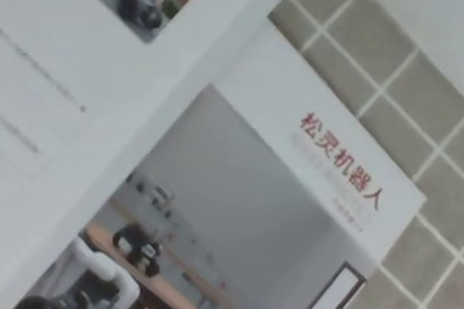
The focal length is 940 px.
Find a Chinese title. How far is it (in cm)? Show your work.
Location: (341, 159)
Edge pixels: (304, 117), (379, 200)
Apparent span = sqrt((379 - 304)**2 + (200 - 117)**2) = 112 px
True span ~ 6.3 cm
Distance from the camera = focal length * true span / apparent span = 940 * 6.3 / 112 = 52.9 cm
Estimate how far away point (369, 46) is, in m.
0.547
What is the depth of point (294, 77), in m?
0.519
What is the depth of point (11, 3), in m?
0.446
